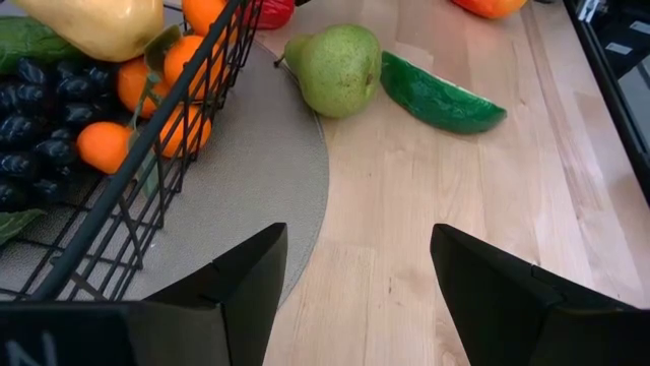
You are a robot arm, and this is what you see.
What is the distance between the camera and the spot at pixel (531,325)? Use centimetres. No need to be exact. 6
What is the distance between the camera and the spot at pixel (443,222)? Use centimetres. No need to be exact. 28
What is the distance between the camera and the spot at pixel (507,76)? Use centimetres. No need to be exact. 41
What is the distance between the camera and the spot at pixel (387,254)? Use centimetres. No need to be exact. 25
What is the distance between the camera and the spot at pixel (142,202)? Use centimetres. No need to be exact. 23
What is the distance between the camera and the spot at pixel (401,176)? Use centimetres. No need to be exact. 29
